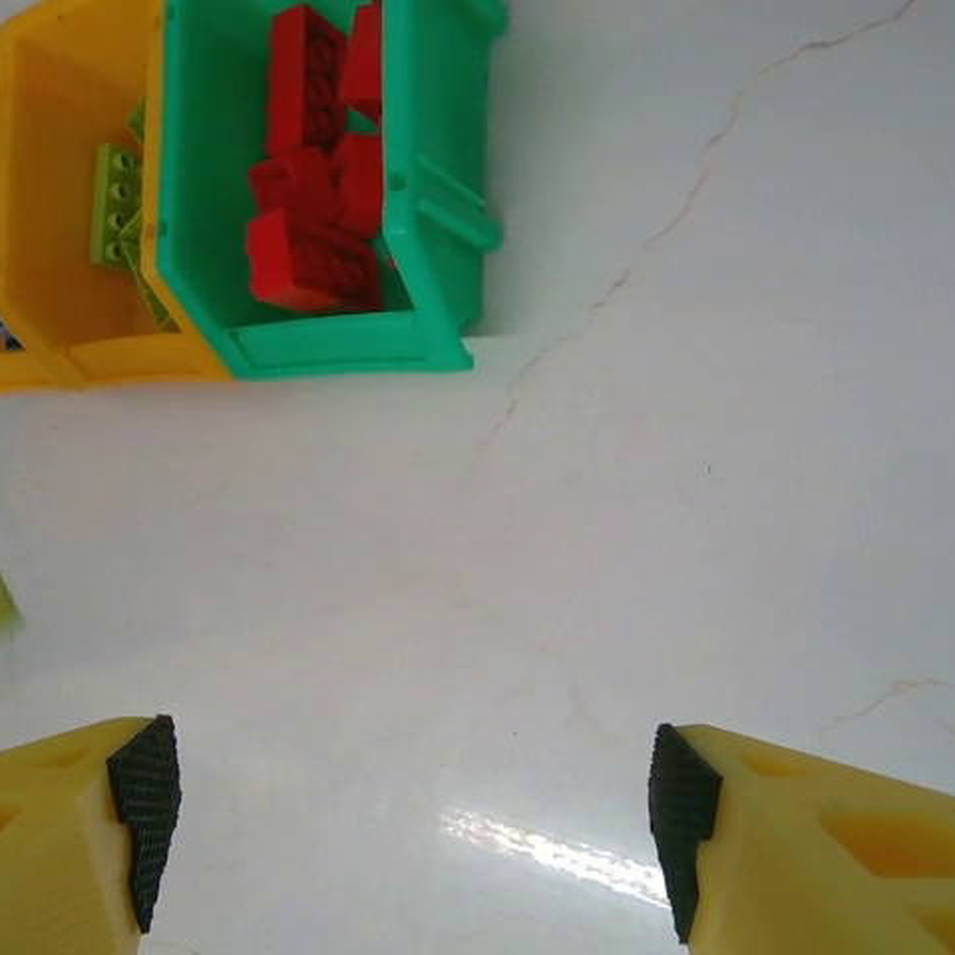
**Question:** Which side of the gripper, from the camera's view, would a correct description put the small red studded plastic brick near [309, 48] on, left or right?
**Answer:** Left.

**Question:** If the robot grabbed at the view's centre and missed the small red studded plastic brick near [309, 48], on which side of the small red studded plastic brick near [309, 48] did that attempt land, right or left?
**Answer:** Right.

